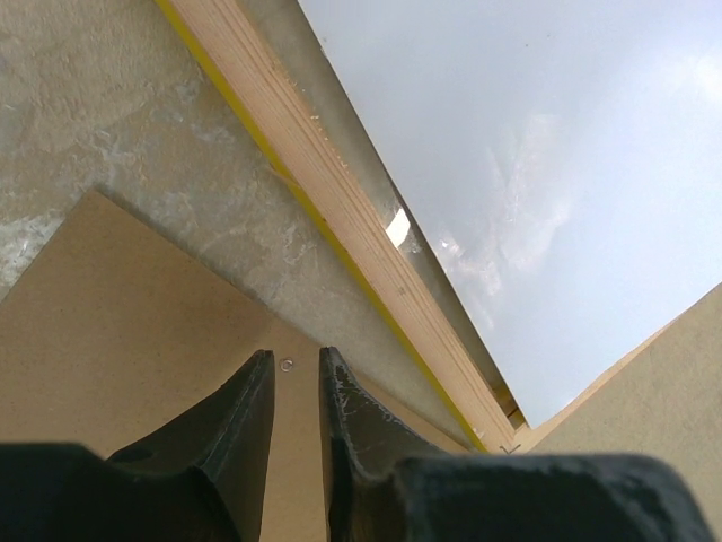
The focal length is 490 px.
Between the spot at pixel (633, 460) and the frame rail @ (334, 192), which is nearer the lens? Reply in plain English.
Checking the frame rail @ (334, 192) against the spot at pixel (633, 460), the one with less depth is the spot at pixel (633, 460).

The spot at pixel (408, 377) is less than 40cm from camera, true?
yes

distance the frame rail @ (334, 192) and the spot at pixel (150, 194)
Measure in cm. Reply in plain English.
Taking depth into account, the frame rail @ (334, 192) and the spot at pixel (150, 194) are 5.9cm apart.

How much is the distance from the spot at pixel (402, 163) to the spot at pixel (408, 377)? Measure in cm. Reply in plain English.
Going straight from the spot at pixel (402, 163) to the spot at pixel (408, 377) covers 8.7cm.

